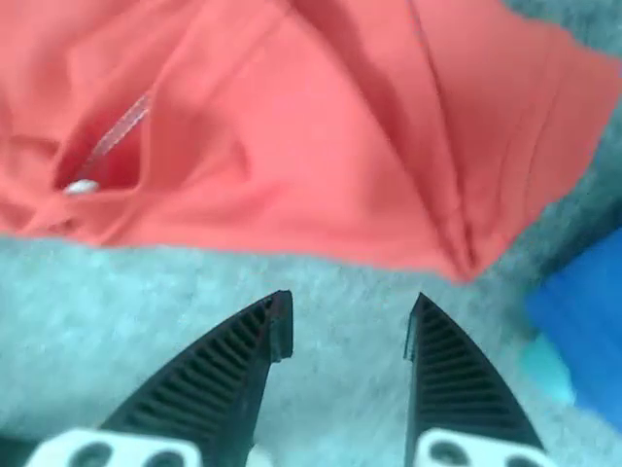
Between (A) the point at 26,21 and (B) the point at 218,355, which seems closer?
(B) the point at 218,355

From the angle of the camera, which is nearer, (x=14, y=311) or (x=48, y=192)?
(x=48, y=192)

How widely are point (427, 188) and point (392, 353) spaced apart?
0.09m

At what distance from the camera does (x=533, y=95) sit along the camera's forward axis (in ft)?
0.47

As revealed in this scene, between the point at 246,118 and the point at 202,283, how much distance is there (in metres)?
0.08

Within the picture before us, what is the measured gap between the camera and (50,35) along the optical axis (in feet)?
0.50

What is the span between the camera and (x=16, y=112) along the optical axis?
166 millimetres

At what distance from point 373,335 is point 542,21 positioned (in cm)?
14.4

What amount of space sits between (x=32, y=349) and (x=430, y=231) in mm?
210

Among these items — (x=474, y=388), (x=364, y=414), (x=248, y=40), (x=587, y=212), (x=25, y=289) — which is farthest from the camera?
(x=364, y=414)

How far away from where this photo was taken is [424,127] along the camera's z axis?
0.15 m

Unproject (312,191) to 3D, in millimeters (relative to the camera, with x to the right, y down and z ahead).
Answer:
(-3, -16, 164)

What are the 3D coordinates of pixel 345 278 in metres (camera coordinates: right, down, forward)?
(0.011, 0.020, 0.196)

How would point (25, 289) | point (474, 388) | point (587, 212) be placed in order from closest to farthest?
point (474, 388) → point (587, 212) → point (25, 289)

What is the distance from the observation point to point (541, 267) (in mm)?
187

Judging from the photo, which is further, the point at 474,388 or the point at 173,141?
the point at 173,141

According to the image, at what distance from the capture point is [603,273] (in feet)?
0.48

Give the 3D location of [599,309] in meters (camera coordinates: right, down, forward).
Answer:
(0.093, 0.025, 0.147)

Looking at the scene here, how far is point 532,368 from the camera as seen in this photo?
185 mm

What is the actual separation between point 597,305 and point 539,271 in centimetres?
4.1

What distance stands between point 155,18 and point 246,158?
55 mm

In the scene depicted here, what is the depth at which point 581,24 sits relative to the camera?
0.466 ft

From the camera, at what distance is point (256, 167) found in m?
0.17
